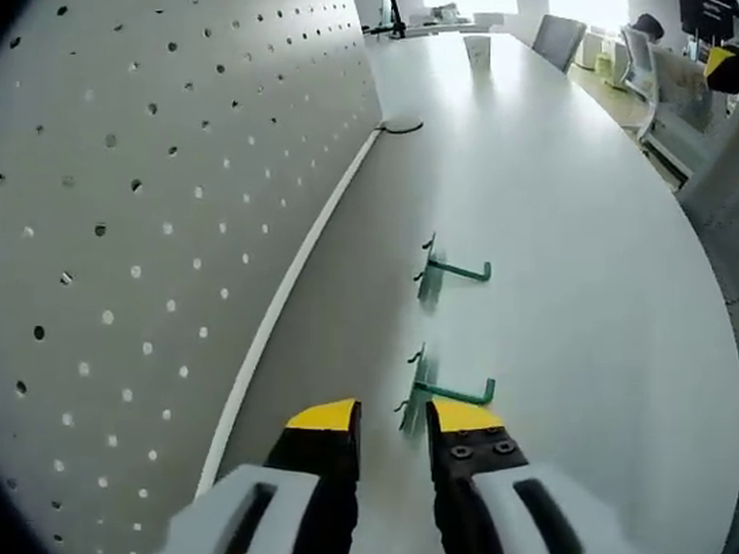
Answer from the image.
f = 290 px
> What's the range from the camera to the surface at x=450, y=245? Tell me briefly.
From the viewpoint of this photo, the surface at x=450, y=245 is 19.3 centimetres away.
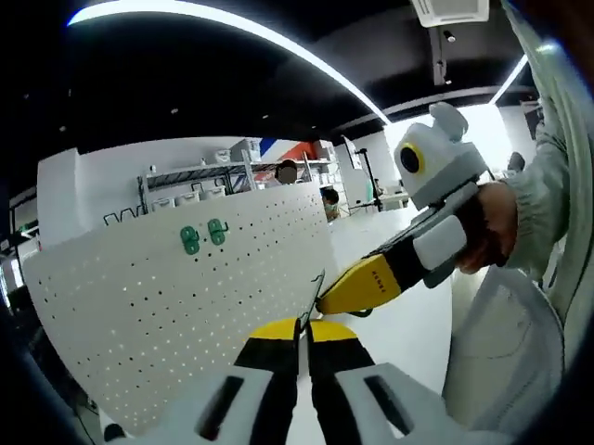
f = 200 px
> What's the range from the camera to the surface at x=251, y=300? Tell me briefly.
From the viewpoint of this photo, the surface at x=251, y=300 is 34.8 centimetres away.
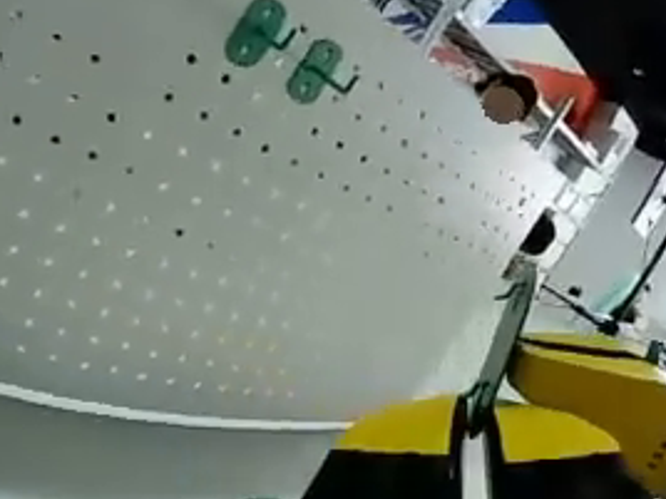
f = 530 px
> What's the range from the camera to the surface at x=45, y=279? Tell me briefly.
From the viewpoint of this photo, the surface at x=45, y=279 is 30.8 centimetres away.
